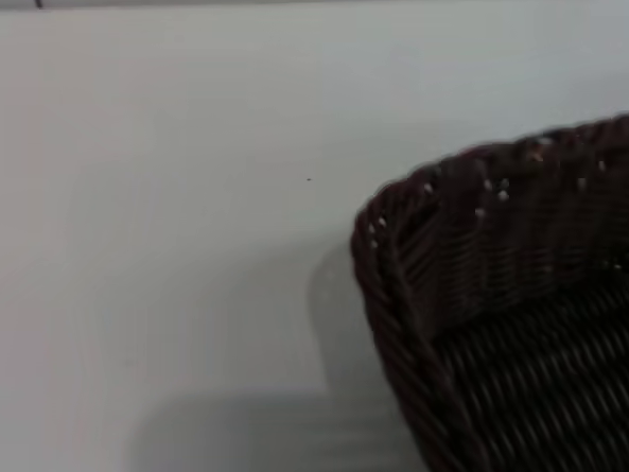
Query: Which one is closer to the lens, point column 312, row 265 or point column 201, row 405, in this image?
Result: point column 201, row 405
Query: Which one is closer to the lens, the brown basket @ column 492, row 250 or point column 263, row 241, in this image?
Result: the brown basket @ column 492, row 250
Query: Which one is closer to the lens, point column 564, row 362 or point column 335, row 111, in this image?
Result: point column 564, row 362
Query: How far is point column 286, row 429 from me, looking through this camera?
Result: 0.285 metres
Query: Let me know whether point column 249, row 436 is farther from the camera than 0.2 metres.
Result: yes
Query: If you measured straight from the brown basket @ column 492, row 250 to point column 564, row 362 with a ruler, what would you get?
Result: 0.066 metres
